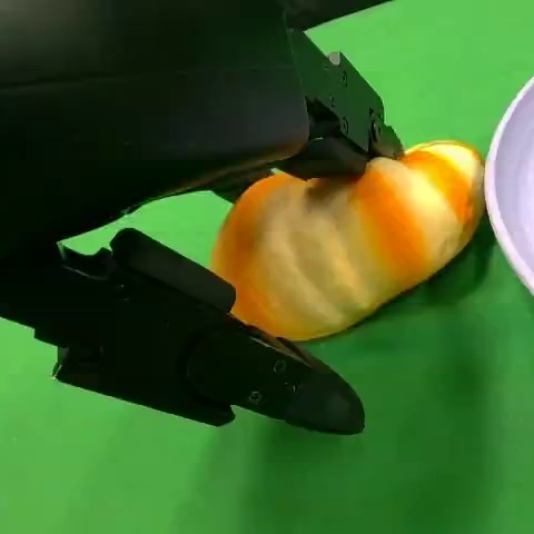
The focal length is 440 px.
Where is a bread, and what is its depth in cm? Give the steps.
Pixel: (334, 250)
Endpoints: (339, 178), (368, 315)
Apparent size = sqrt((368 - 339)^2 + (315 - 178)^2) = 140 px
Real size: about 4.5 cm
Distance from the camera = focal length * real size / apparent size = 440 * 4.5 / 140 = 14.1 cm
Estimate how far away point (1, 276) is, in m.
0.074
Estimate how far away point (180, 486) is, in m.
0.145
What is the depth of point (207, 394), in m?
0.094
